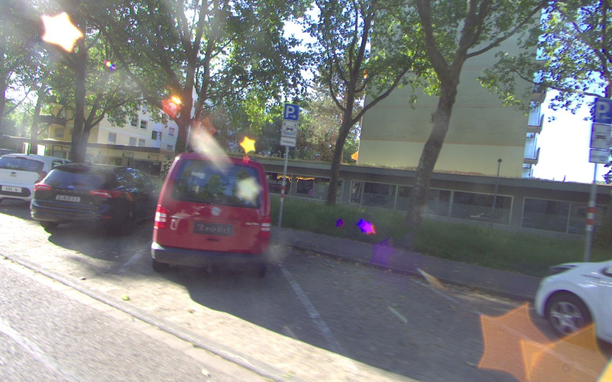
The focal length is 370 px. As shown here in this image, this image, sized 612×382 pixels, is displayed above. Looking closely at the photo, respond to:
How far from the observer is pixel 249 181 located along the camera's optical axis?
7564mm

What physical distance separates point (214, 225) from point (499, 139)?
27261 mm

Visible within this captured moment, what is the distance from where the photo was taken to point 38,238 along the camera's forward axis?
6.81m

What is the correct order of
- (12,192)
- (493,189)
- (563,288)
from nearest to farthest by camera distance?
(563,288) → (12,192) → (493,189)

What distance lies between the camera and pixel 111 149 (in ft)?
135

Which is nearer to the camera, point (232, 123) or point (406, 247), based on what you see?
point (406, 247)

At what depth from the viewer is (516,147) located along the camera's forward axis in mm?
26655

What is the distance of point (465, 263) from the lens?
29.8 ft

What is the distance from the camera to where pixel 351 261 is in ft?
26.1

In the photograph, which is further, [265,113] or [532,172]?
[532,172]

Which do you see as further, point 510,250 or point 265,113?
point 265,113

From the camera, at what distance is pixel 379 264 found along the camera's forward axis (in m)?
7.79

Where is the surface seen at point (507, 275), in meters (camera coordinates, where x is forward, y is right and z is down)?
(8.18, 4.41, 1.79)

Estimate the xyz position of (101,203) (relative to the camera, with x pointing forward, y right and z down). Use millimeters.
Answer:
(7081, -4045, 242)

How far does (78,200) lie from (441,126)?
10.8 metres

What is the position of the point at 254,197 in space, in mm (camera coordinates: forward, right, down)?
(7392, -1050, 121)

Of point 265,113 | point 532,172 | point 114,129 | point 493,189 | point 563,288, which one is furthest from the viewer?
point 114,129

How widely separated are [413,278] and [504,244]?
6.79 m

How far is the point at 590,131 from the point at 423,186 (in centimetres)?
646

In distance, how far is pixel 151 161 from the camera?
40.8 m

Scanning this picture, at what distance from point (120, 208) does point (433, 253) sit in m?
7.57

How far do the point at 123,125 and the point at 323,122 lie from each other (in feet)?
95.4

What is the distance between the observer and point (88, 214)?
6.94 metres
